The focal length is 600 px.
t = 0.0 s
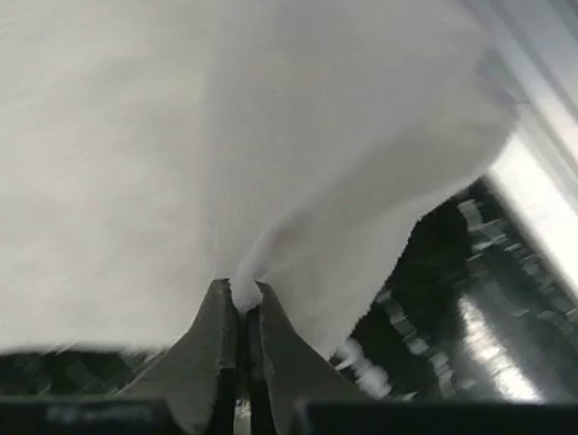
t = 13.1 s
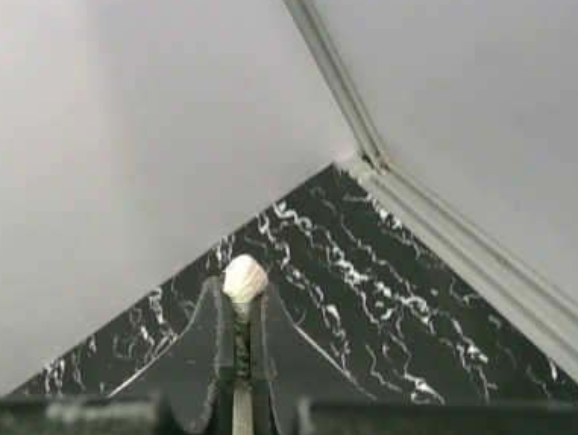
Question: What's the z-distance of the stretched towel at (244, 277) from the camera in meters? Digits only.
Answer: 0.136

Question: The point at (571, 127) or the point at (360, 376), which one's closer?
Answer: point at (571, 127)

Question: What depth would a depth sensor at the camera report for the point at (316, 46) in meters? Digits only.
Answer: 0.880

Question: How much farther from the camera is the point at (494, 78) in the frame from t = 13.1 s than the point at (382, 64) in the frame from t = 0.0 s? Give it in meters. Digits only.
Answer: 0.332

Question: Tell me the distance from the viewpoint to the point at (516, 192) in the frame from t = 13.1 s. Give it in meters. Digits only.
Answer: 0.617

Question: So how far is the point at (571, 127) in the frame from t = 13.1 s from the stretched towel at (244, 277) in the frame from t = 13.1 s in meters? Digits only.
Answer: 0.410

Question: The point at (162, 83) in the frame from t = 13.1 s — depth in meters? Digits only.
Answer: 0.840

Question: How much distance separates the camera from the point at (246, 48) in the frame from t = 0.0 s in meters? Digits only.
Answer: 0.198

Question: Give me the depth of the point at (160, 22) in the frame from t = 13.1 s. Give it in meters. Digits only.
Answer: 0.798

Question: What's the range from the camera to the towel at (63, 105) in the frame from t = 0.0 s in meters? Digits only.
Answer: 0.216

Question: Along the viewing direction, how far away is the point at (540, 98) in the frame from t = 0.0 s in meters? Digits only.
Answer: 0.197

